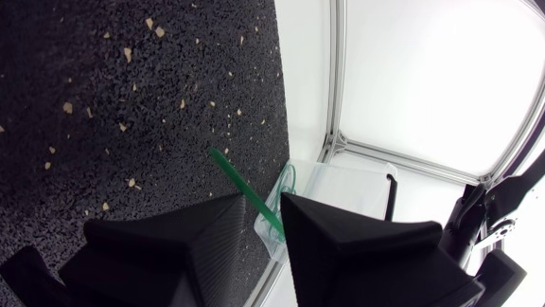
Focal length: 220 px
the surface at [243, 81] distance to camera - 180 millimetres
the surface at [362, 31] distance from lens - 483 millimetres
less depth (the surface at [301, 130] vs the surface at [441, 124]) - the surface at [301, 130]
